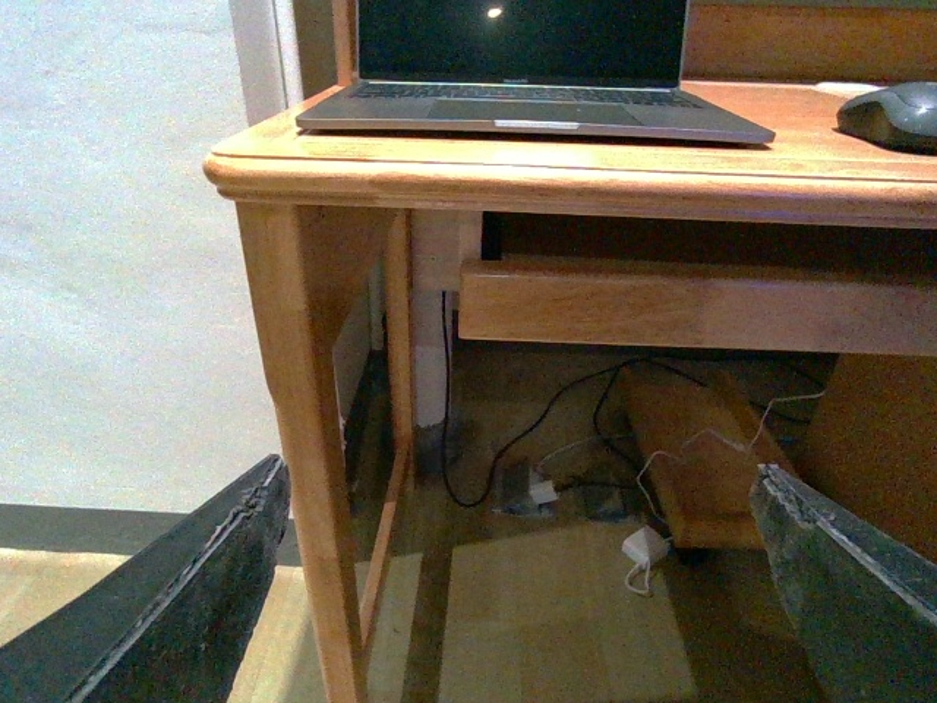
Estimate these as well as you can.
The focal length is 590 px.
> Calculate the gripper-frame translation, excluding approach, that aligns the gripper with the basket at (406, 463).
No basket in view, so I can't say.
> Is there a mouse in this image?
Yes
